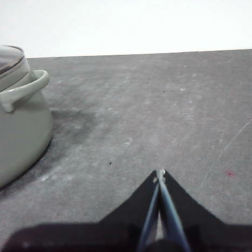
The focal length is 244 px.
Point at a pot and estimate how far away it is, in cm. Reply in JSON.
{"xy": [9, 136], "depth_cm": 28.6}
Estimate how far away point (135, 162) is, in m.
0.335
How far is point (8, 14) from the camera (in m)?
0.805
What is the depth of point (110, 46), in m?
0.802
